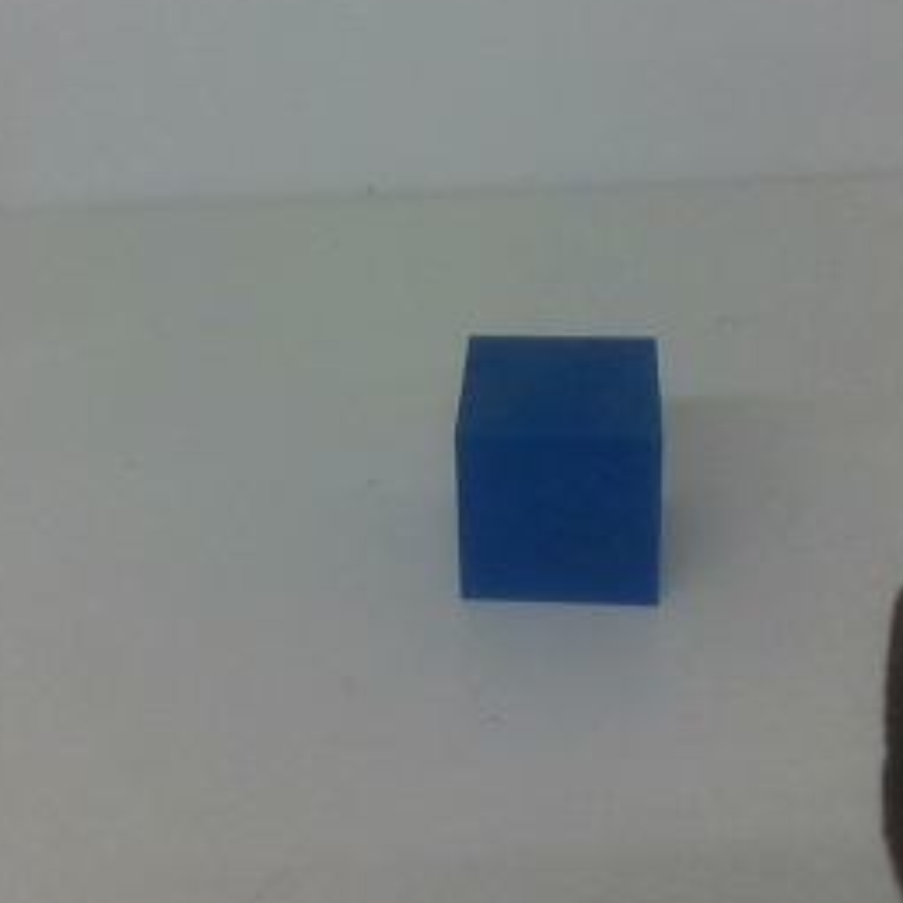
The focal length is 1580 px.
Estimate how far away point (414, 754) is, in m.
0.367
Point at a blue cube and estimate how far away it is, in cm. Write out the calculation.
Pixel: (561, 470)
Endpoints: (560, 337), (560, 600)
Span in pixels = 600 − 337 = 263 px
Actual span ≈ 6.9 cm
Depth = focal length × actual span / span in pixels = 1580 × 6.9 / 263 = 41.5 cm
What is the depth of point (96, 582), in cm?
43.6
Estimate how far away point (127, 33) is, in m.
0.631
